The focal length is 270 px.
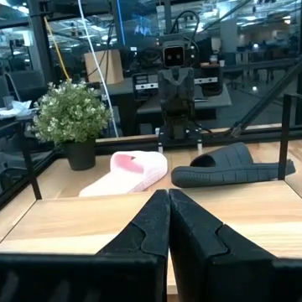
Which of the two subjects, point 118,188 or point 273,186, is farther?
point 118,188

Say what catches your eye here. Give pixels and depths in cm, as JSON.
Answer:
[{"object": "shelf", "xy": [66, 223], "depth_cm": 38.0}]

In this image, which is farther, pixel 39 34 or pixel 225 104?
pixel 225 104

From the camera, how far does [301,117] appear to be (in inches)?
30.22

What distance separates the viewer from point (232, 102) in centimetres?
104.4

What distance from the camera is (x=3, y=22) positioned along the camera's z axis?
10.006ft

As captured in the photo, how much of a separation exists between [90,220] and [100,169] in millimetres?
317

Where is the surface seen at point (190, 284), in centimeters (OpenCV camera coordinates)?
(1.0, 3.6, 7.3)

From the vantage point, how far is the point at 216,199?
15.88 inches

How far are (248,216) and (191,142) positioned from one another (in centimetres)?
40.7

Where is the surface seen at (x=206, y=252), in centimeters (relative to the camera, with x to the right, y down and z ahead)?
(1.2, 2.3, 6.1)

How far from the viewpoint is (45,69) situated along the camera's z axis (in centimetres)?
96.1

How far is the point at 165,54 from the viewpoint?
1.933 ft

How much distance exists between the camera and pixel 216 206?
1.267 ft

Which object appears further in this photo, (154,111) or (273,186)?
(154,111)

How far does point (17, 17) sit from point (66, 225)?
11.218 ft

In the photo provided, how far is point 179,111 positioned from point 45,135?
347 mm

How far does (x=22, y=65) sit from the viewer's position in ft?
10.44
